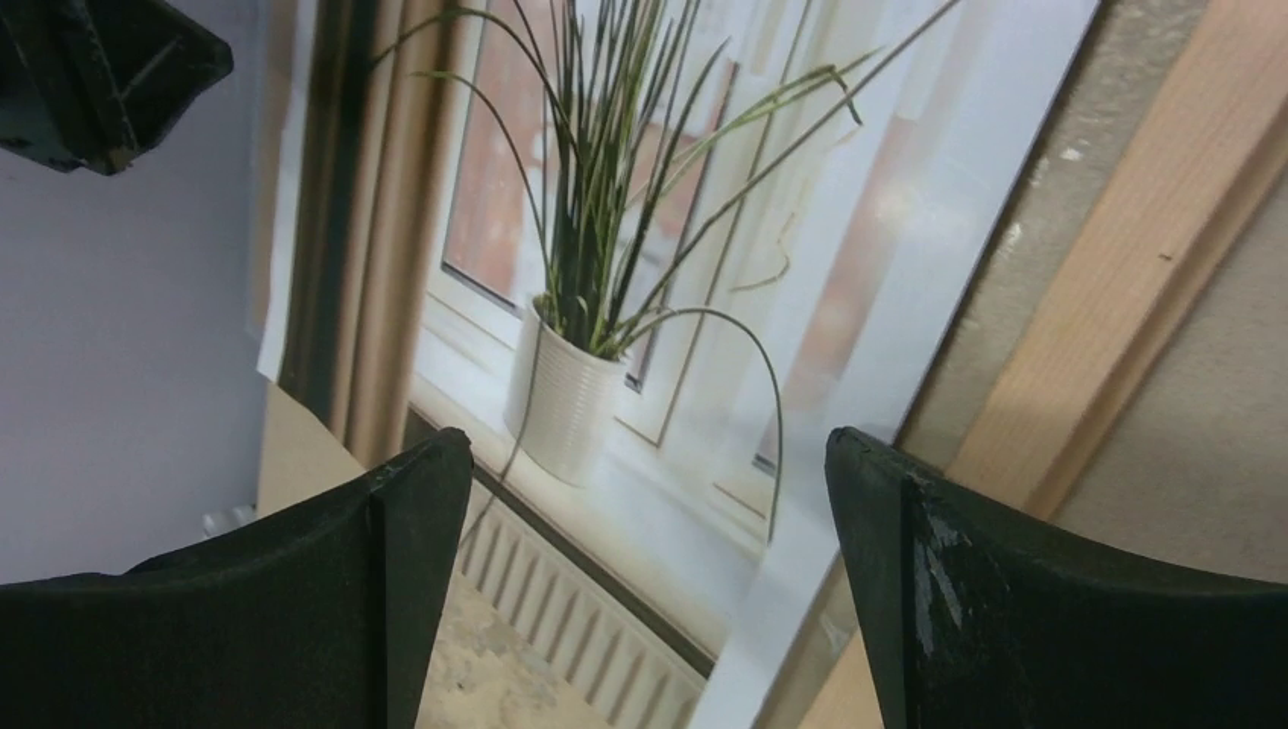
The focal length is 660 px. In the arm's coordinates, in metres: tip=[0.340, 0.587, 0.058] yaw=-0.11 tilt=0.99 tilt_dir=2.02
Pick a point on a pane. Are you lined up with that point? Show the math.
Pane: pixel (489, 249)
Where the gripper would land if lowered straight down: (723, 423)
Gap right in the image ≈ -0.092 m
Gap up in the image ≈ 0.049 m
Image right, in the arm's axes = (cos(yaw), sin(yaw)) = (cos(-0.11), sin(-0.11)) = (0.994, -0.110)
Image up, in the arm's axes = (-sin(yaw), cos(yaw)) = (0.110, 0.994)
Move = gap right * image right + gap up * image up = -0.092 * (0.994, -0.110) + 0.049 * (0.110, 0.994) = (-0.086, 0.059) m
New position = tip + move = (0.340, 0.587) + (-0.086, 0.059) = (0.254, 0.646) m
Distance to move = sqrt((-0.086)^2 + 0.059^2) = 0.104 m
Lined up (within 0.02 m)? 0.104 >= 0.02, so no
